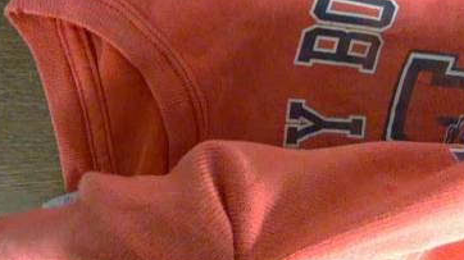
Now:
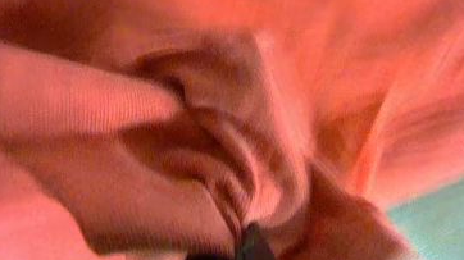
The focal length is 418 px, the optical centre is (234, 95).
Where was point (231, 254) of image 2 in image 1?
on the gripper
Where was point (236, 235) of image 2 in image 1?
on the gripper
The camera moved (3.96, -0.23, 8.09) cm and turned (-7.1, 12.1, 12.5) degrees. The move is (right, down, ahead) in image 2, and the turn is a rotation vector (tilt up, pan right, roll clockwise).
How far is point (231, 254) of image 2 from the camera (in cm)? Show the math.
Same point in image 1: it moves with the camera, so can't triangulate
Estimated depth ≈ 7.6 cm
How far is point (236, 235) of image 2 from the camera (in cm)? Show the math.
Same point in image 1: it moves with the camera, so can't triangulate
Estimated depth ≈ 8.2 cm
